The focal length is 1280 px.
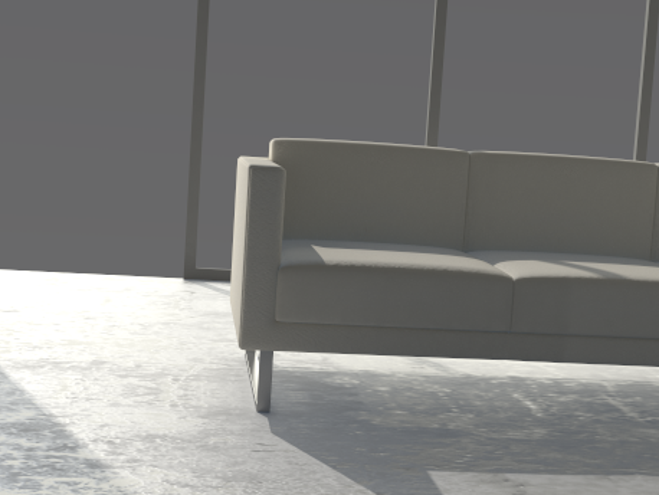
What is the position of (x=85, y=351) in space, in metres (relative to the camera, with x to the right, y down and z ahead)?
(-0.71, 0.30, 3.72)

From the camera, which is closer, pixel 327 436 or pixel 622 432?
pixel 327 436

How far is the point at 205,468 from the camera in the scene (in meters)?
2.54

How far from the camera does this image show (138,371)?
347cm

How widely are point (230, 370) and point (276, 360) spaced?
23cm

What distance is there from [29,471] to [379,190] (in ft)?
4.91

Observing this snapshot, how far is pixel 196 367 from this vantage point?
358 centimetres

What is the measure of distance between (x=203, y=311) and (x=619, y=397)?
5.63ft

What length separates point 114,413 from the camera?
9.74ft

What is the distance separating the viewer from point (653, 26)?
566cm

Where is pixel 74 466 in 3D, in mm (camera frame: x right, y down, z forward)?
(-496, 428, 2502)

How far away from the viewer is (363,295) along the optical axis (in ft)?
9.97

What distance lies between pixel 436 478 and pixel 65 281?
9.86 feet

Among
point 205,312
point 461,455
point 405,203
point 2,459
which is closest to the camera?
point 2,459

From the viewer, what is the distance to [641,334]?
3.12m

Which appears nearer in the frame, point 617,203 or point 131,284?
point 617,203

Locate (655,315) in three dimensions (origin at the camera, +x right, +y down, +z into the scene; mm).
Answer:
(805, 169, 3120)

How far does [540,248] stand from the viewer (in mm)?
3699

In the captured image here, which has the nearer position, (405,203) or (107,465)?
(107,465)

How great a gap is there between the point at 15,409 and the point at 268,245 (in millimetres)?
692

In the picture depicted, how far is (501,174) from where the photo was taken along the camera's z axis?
366cm

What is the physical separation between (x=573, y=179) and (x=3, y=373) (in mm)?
1676

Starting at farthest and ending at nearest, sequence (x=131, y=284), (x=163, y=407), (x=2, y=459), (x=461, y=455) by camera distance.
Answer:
(x=131, y=284)
(x=163, y=407)
(x=461, y=455)
(x=2, y=459)
